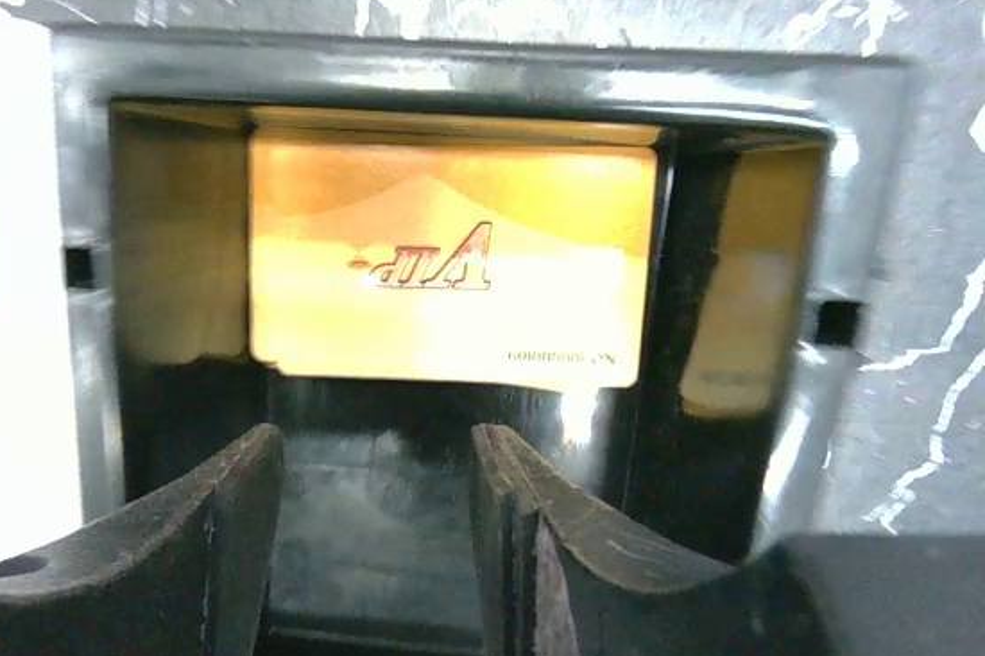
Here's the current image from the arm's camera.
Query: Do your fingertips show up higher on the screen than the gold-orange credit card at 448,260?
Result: no
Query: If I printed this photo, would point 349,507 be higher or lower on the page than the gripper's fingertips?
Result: lower
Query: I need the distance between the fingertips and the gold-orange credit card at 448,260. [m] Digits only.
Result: 0.043
